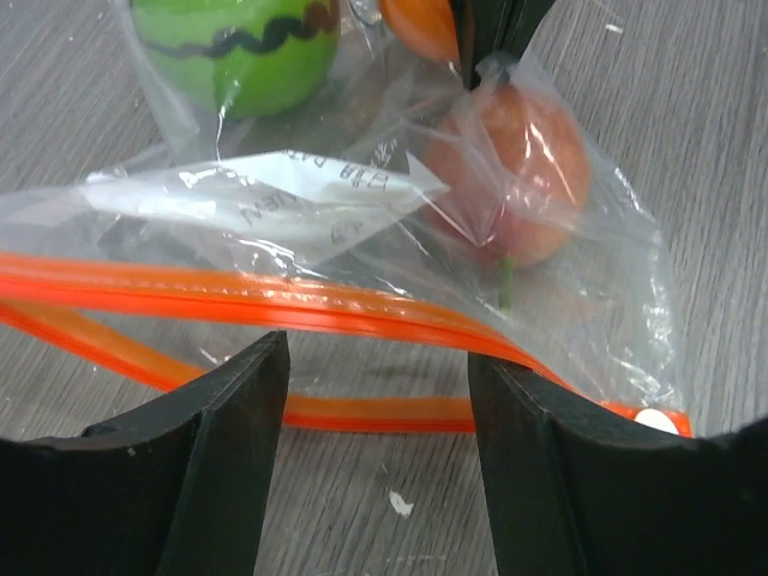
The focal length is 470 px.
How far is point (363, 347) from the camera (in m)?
0.184
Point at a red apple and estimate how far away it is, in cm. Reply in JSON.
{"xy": [534, 135], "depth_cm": 16.2}
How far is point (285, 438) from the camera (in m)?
0.174
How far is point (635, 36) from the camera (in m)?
0.222
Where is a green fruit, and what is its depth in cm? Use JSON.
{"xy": [244, 57], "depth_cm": 17.3}
